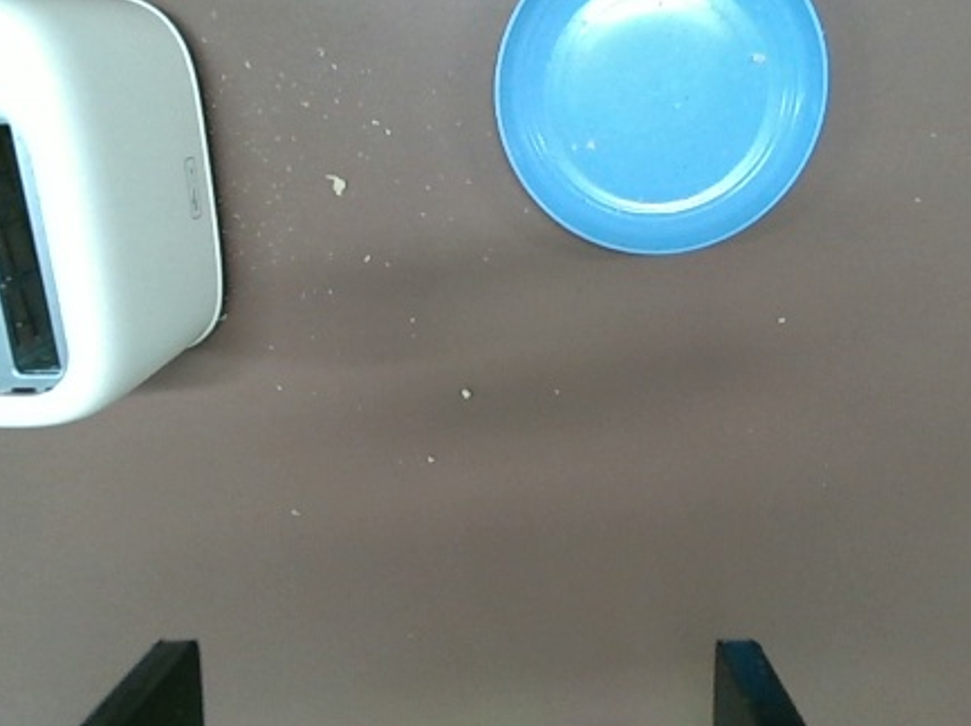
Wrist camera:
how much sideways and how much vertical for the gripper to target the blue plate at <660, 79>
A. right: 98 mm / down: 183 mm B. right: 98 mm / up: 183 mm C. left: 98 mm / up: 183 mm D. left: 98 mm / down: 183 mm
Answer:
B.
How far sideways must you move the gripper to be aligned with the toaster?
A. left: 227 mm B. right: 227 mm
Answer:
A.
Would moving the gripper 410 mm in its pointing direction leave it still before the toaster?
A. No B. Yes
Answer:
A.
To point my fingers straight at the toaster, up or down in my image?
A. up B. down
Answer:
A.
